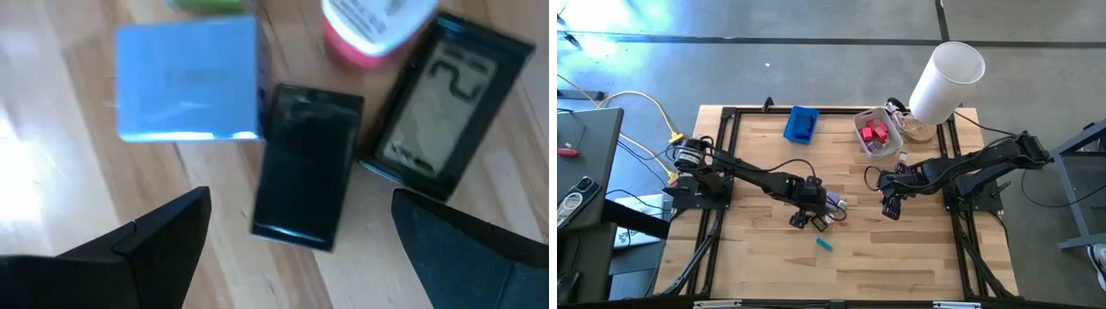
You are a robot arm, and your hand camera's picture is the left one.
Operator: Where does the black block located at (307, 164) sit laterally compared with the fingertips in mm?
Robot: 2 millimeters to the right
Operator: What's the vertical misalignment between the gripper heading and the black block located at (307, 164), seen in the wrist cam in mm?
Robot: 16 millimeters up
